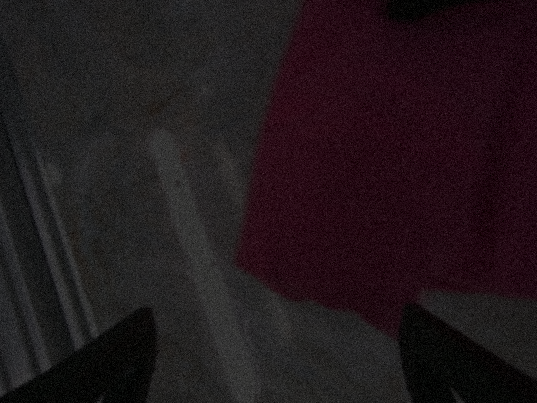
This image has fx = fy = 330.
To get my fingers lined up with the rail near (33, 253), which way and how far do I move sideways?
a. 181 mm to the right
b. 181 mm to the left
b.

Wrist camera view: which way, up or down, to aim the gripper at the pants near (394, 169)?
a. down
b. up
b.

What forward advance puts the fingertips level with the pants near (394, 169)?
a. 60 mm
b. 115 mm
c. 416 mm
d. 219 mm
a.

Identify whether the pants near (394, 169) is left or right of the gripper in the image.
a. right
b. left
a.

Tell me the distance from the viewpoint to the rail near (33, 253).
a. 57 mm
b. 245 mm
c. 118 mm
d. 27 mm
b.

